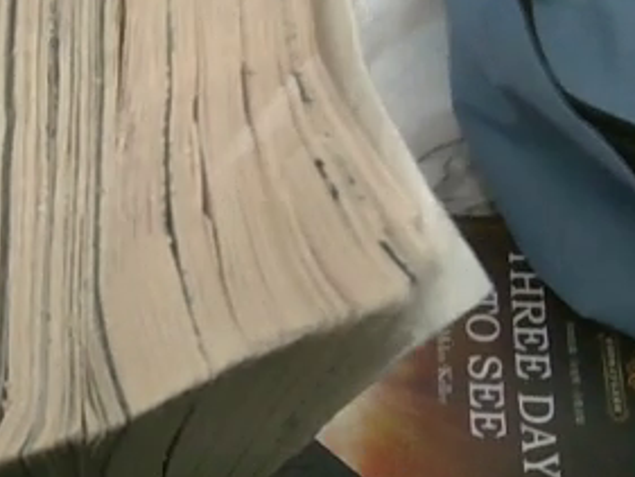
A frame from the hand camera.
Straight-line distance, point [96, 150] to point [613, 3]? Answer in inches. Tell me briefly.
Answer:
Straight line: 14.3 inches.
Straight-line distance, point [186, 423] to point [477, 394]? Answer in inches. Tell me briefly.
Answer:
Straight line: 12.5 inches.
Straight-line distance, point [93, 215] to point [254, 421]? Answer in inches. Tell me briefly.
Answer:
Straight line: 0.8 inches.
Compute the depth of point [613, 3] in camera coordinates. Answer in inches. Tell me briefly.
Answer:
15.5 inches.
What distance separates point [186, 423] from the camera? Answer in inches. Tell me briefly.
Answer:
2.5 inches from the camera.
